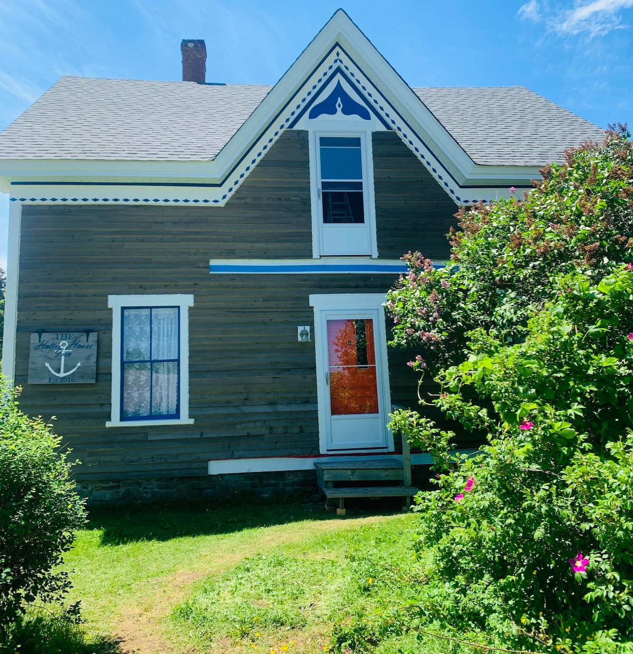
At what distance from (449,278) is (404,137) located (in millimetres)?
3866

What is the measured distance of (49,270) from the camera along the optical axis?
9.30 meters

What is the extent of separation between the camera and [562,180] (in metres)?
7.76

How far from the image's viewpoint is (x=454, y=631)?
3668 millimetres

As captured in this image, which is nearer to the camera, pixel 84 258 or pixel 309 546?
pixel 309 546

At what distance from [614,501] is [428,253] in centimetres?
771

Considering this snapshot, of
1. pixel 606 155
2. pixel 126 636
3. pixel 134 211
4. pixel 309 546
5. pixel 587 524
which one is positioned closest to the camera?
pixel 587 524

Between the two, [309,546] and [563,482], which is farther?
[309,546]

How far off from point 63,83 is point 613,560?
14399mm

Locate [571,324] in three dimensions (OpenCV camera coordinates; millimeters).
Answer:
(1696, -16, 3652)

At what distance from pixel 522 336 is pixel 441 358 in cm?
301

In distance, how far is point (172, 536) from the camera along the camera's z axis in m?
7.38

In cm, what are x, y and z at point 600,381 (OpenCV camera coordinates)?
(189, 36, 364)

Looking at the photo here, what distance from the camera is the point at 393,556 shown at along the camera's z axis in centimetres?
549

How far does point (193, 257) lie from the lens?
960cm

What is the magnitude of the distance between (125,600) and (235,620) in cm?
134

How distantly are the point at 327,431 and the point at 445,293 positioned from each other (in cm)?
327

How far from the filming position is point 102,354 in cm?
920

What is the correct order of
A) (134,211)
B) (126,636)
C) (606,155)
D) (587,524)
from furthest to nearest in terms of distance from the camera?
(134,211) > (606,155) > (126,636) > (587,524)

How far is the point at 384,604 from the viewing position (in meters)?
4.36

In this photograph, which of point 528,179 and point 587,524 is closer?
point 587,524

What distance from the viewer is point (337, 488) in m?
8.39

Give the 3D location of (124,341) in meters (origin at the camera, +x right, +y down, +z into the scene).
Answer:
(-3.28, 0.25, 9.38)
